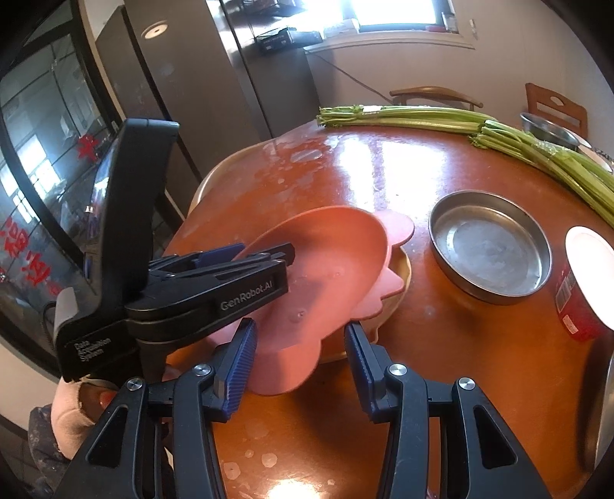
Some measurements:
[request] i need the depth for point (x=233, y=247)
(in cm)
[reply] 20.9 centimeters
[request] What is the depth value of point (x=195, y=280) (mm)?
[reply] 102 millimeters
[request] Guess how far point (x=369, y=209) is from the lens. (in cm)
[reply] 26.1 centimeters
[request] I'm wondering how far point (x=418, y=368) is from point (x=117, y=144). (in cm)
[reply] 20.8 centimeters
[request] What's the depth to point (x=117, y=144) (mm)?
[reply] 63 millimeters
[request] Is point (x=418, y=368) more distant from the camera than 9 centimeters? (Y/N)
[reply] Y
